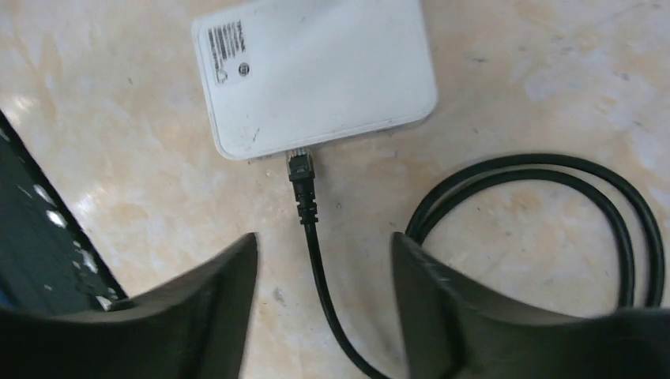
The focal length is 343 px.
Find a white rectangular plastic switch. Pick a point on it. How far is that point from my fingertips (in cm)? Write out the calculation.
Where the fingertips would meet: at (325, 238), depth ~ 14.9 cm
White rectangular plastic switch: at (316, 71), depth ~ 15.1 cm
Ahead = object depth - fingertip depth = 15.1 - 14.9 = 0.2 cm
Right of the fingertips ~ -0.4 cm
Down from the fingertips ~ -7.4 cm
Distance = sqrt(ahead**2 + right**2 + down**2) = sqrt(0.2**2 + (-0.4)**2 + (-7.4)**2) = 7.4 cm
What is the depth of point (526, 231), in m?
0.17
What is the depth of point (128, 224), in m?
0.20
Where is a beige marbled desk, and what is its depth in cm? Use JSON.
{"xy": [515, 78], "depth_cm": 16.0}
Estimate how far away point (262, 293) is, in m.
0.19
